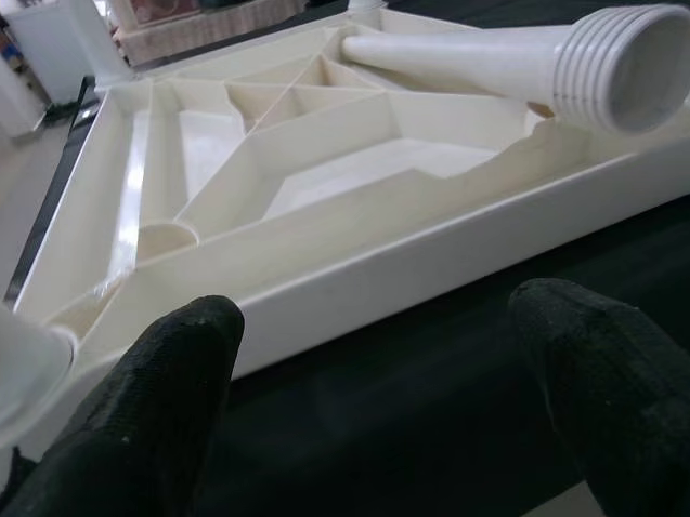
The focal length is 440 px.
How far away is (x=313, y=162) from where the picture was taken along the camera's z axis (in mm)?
280

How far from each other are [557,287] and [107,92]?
1.486ft

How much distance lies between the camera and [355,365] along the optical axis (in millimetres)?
185

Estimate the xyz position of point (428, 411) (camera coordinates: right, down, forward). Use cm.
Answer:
(3.2, 5.9, 16.9)

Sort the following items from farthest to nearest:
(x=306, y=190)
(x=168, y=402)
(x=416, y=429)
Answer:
1. (x=306, y=190)
2. (x=416, y=429)
3. (x=168, y=402)

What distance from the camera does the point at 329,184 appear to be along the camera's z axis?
0.260 metres

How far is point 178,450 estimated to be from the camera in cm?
6.7

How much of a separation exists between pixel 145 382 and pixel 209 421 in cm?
1.8

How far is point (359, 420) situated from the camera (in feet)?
0.567

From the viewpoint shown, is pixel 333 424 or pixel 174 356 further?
pixel 333 424

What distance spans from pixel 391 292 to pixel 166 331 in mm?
111

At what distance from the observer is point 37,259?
0.180 metres

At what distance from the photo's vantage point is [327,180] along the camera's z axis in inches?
10.42

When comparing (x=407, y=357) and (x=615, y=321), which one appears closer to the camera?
(x=615, y=321)

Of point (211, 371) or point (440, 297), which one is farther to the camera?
point (440, 297)

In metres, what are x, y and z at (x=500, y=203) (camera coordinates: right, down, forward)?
(0.058, -0.020, 0.165)

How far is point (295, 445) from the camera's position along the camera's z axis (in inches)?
6.76

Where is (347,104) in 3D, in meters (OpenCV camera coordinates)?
(0.001, -0.091, 0.262)

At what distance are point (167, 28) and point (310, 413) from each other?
1235 mm

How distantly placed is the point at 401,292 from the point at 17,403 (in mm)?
139

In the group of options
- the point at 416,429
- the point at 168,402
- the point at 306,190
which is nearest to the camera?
the point at 168,402

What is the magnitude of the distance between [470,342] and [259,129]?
0.562 ft

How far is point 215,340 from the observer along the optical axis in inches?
3.33
